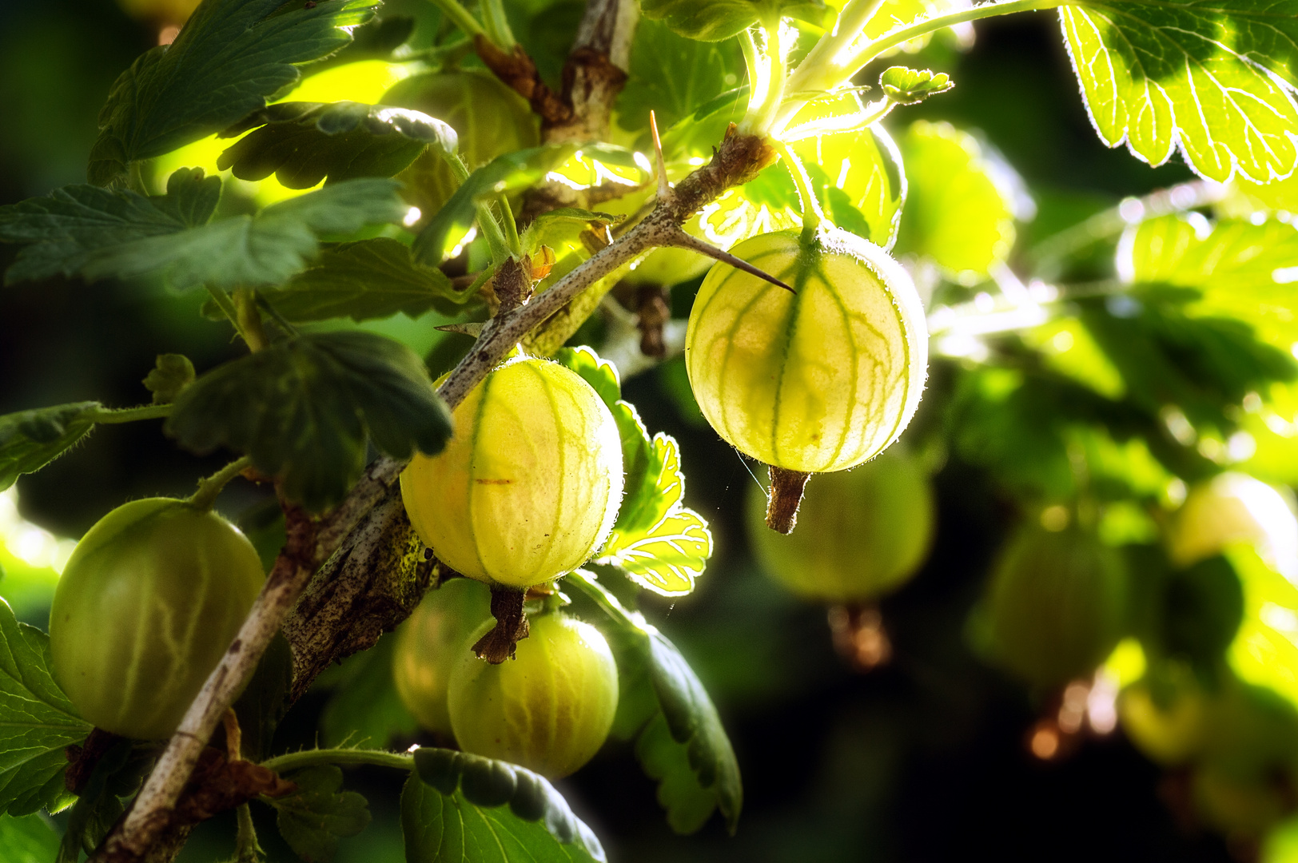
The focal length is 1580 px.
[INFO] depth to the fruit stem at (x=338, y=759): 14 centimeters
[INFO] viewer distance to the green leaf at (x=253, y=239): 12 centimeters
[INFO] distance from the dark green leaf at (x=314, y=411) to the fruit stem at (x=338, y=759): 4 centimeters
